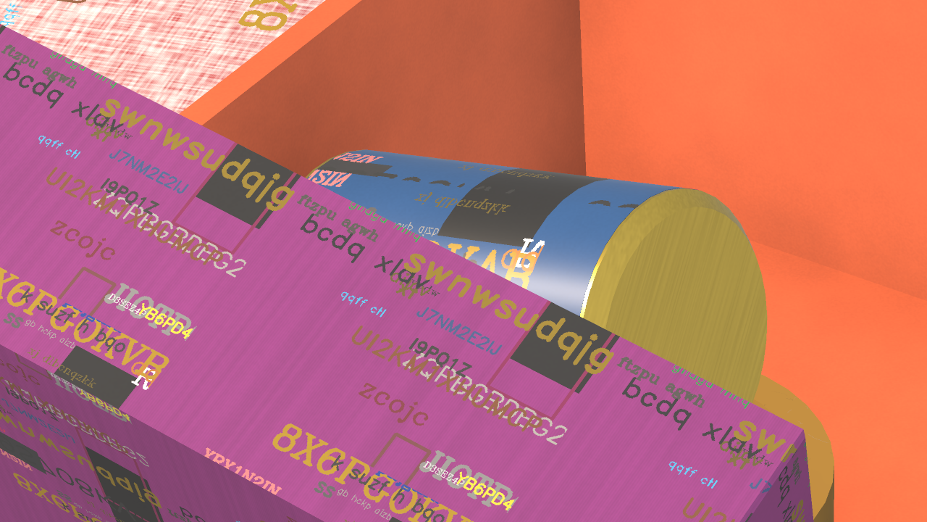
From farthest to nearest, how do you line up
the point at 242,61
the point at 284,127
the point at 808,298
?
the point at 242,61
the point at 808,298
the point at 284,127

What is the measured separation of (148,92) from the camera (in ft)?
3.812

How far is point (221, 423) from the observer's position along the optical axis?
644 millimetres

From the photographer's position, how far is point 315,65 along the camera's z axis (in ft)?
3.155

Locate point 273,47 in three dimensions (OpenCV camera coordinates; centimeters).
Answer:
(-4.8, -5.4, 95.4)

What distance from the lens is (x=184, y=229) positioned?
26.24 inches

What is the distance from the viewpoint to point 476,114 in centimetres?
103.8

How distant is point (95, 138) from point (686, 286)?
245 millimetres

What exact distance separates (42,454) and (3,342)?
4.1 cm

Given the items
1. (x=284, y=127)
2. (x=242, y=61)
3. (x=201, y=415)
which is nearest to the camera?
(x=201, y=415)

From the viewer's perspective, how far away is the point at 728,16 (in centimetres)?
103.7

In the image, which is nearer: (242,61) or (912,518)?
(912,518)

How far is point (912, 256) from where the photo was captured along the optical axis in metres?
1.043

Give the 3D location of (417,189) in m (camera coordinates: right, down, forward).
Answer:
(-0.011, -0.017, 0.920)

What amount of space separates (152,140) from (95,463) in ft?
0.195

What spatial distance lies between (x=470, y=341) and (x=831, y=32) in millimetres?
392

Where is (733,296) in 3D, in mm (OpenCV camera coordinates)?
(65, 9, 908)

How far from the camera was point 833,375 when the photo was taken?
40.30 inches

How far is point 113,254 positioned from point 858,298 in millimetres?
423

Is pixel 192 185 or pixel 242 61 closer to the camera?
pixel 192 185

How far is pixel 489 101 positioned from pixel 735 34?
0.232 ft

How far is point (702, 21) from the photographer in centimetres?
104.4

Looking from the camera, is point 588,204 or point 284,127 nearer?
point 588,204
